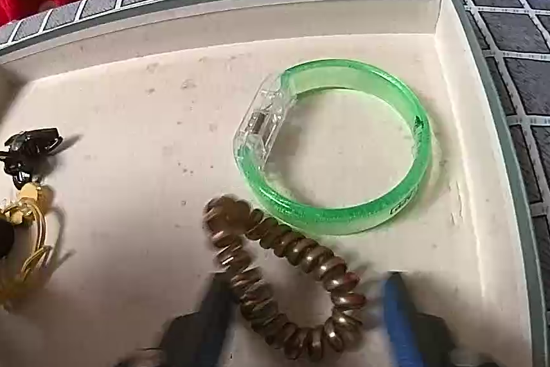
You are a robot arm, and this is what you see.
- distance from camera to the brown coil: 5.4 in.
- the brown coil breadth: 1.4 in.
